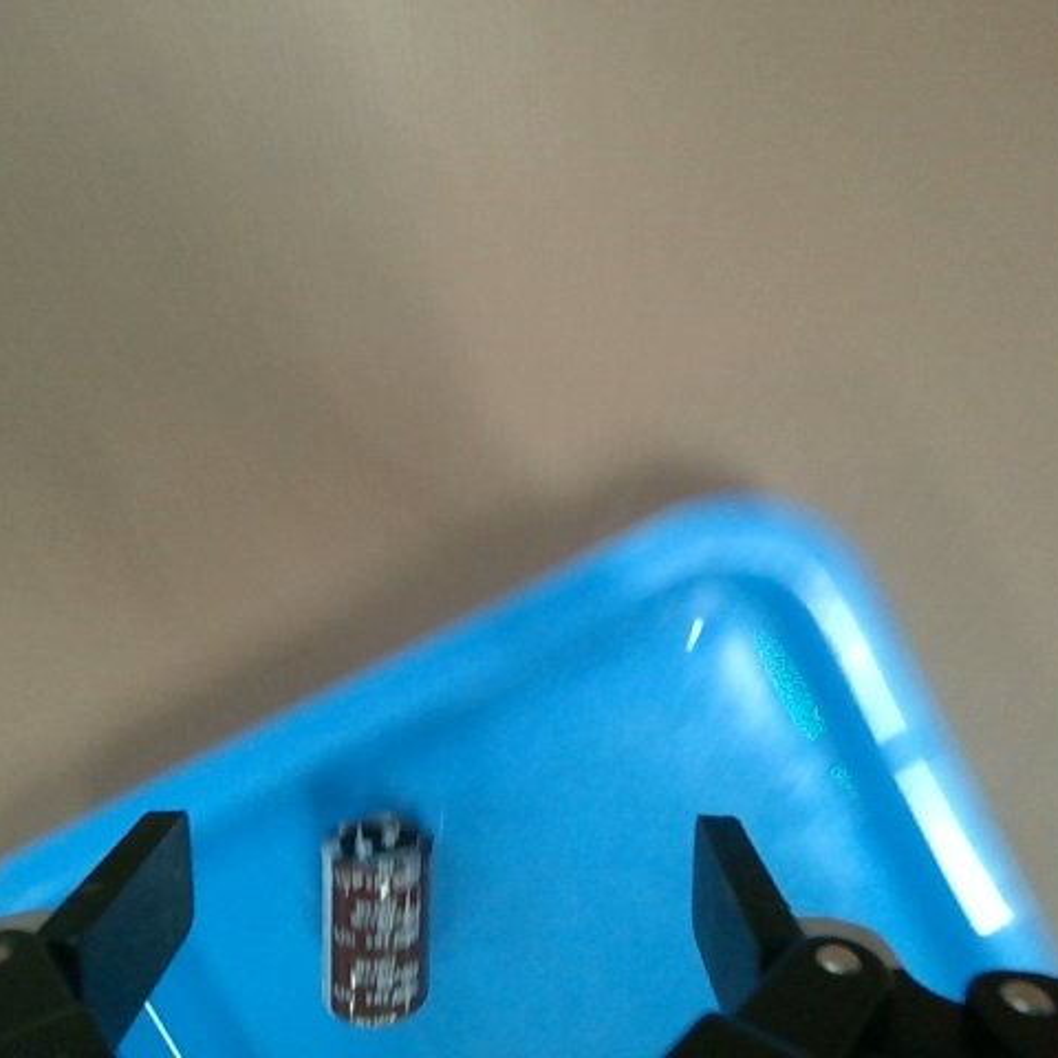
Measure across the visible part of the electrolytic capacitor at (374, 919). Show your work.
Actual size ≈ 2.7 cm
Endpoints: (325, 919), (428, 919)
Size in pixels = 428 - 325 = 103 px
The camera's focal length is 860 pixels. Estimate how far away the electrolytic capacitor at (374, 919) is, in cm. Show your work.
Distance from the camera = focal length · actual size / size in pixels = 860 · 2.7 / 103 = 22.5 cm
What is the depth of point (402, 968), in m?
0.225
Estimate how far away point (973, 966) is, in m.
0.225
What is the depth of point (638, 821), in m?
0.238
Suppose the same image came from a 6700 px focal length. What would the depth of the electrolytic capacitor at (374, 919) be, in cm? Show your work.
Distance from the camera = focal length · actual size / size in pixels = 6700 · 2.7 / 103 = 175.6 cm
